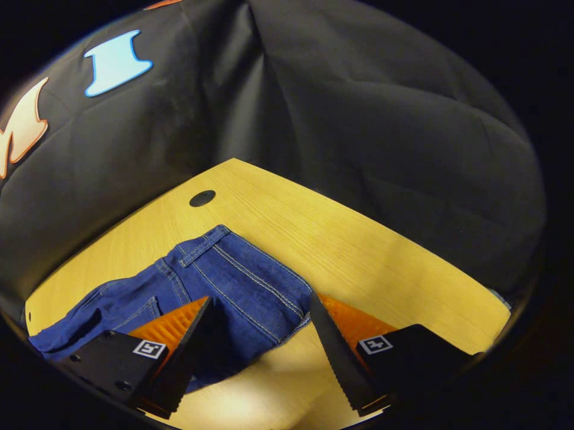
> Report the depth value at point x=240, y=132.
The camera is 46.5cm from point x=240, y=132.
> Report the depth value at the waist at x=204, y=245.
The camera is 19.2cm from the waist at x=204, y=245.
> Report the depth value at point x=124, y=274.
The camera is 18.8cm from point x=124, y=274.
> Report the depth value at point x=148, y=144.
The camera is 30.4cm from point x=148, y=144.
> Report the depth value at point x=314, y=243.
The camera is 20.4cm from point x=314, y=243.
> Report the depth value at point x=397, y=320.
The camera is 11.8cm from point x=397, y=320.
